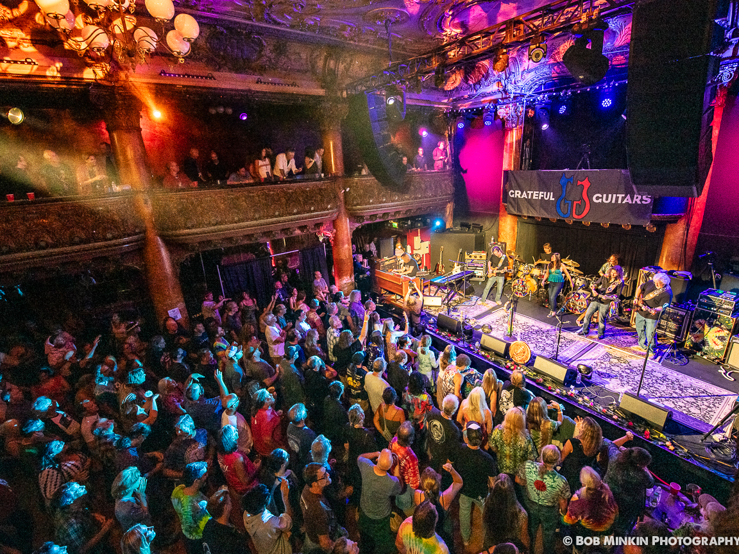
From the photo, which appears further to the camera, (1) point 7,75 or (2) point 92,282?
(2) point 92,282

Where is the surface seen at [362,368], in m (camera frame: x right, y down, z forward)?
(-0.12, 1.37, 5.12)

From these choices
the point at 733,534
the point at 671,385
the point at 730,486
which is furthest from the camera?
the point at 671,385

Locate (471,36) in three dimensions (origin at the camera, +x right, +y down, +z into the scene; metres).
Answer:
(1.56, -3.68, 5.24)

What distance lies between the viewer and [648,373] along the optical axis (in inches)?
251

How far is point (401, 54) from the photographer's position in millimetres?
9149

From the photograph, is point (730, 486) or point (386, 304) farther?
point (386, 304)

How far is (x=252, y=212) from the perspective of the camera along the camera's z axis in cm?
849

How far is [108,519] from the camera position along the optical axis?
10.8 feet

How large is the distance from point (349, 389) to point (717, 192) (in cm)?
964

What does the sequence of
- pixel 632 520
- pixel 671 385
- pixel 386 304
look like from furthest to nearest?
1. pixel 386 304
2. pixel 671 385
3. pixel 632 520

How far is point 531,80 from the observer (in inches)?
368

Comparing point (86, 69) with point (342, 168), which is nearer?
point (86, 69)

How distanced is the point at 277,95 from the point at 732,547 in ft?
33.2

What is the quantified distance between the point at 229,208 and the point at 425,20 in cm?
593

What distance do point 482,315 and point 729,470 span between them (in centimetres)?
553

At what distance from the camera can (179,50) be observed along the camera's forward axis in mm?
4253

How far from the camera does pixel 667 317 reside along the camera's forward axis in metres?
7.15

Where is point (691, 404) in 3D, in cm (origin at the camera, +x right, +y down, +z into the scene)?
(508, 201, 547)

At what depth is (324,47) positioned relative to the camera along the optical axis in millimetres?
8433

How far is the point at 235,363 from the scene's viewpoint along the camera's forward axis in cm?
502

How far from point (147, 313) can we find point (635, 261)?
13.3 meters

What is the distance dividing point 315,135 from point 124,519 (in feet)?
36.4
